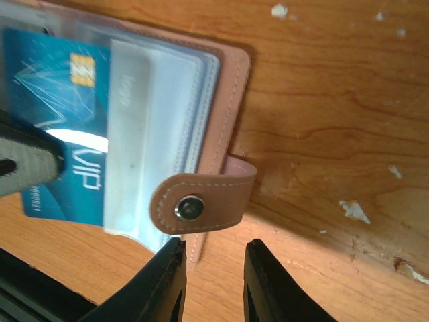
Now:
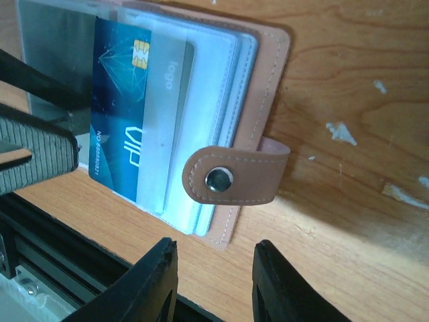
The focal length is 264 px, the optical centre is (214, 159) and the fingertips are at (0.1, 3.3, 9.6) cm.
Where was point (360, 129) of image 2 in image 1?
[373, 208]
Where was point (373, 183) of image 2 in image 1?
[389, 262]
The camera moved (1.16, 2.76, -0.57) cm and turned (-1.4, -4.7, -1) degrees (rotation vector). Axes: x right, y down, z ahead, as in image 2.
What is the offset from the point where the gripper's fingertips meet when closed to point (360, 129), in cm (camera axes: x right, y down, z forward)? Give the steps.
In image 1: (373, 208)
Lens distortion: small
Corrected for the turn = (373, 208) rotated by (1.4, 4.7, 1) degrees = (402, 207)
Disparity in y = 207 - 129 = 78 px
Pixels from centre = 207 - 159 = 48 px
Depth = (focal length × move down - pixels from centre × move ahead) / disparity = (264 × 2.76 - 48 × (-0.57)) / 78 = (728.64 - (-27.36)) / 78 = 756 / 78 = 9.7 cm
Right of the camera = (x - centre x) × depth / focal length = (360 - 214) × 9.7 / 264 = 5.4 cm
Down from the camera = (y - centre y) × depth / focal length = (129 - 159) × 9.7 / 264 = -1.1 cm
Offset = (right, down, depth) - fingertips = (5.4, -1.1, 9.7) - (0.1, 3.3, 9.6) = (5.3, -4.4, 0.1) cm
Is that point where the fingertips would close? no
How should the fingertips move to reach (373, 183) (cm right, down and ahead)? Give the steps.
In image 1: (389, 262)
Lens distortion: small
Corrected for the turn = (389, 262) rotated by (1.4, 4.7, 1) degrees = (418, 264)
Disparity in y = 264 - 183 = 81 px
Pixels from centre = 264 - 159 = 105 px
Depth = (focal length × move down - pixels from centre × move ahead) / disparity = (264 × 2.76 - 105 × (-0.57)) / 81 = (728.64 - (-59.85)) / 81 = 788.49 / 81 = 9.7 cm
Right of the camera = (x - centre x) × depth / focal length = (373 - 214) × 9.7 / 264 = 5.8 cm
Down from the camera = (y - centre y) × depth / focal length = (183 - 159) × 9.7 / 264 = 0.9 cm
Offset = (right, down, depth) - fingertips = (5.8, 0.9, 9.7) - (0.1, 3.3, 9.6) = (5.7, -2.4, 0.1) cm
Is that point where the fingertips would close? no
